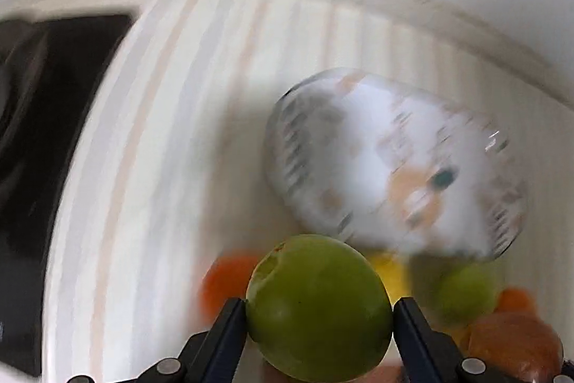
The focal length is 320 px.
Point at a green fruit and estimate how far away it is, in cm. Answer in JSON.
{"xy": [317, 303], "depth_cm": 10.1}
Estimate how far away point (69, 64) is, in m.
0.242
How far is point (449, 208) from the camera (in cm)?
30.2
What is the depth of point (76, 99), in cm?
23.9
